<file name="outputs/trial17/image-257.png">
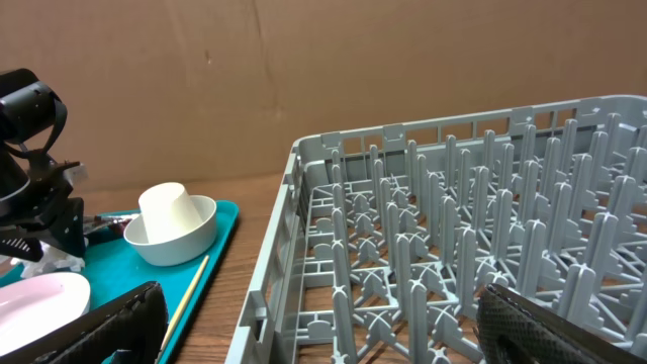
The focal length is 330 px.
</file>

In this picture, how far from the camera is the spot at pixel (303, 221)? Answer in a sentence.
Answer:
It's 16.6 in away.
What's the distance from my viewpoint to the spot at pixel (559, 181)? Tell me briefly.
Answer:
About 15.5 in.
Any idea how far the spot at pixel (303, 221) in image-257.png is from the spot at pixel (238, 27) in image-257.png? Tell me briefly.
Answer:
Roughly 13.6 in.
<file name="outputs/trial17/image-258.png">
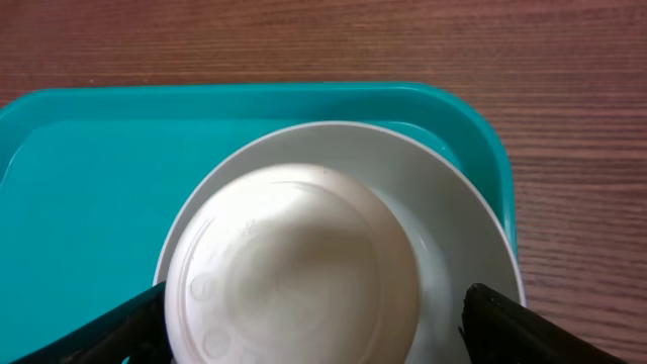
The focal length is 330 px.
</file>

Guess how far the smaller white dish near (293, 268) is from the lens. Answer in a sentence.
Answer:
It's 3.0 in away.
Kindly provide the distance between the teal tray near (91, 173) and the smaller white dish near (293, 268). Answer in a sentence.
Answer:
I get 6.9 in.
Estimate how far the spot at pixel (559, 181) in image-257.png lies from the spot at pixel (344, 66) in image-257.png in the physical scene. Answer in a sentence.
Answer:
That's roughly 13.9 in.
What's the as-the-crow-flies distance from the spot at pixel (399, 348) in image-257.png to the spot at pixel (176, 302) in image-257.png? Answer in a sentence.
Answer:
The distance is about 9.6 in.
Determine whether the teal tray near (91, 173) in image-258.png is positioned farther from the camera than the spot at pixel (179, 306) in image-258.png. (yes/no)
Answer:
yes
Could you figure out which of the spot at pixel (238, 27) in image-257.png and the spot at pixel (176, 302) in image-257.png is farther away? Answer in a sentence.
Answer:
The spot at pixel (238, 27) in image-257.png, it's more distant.
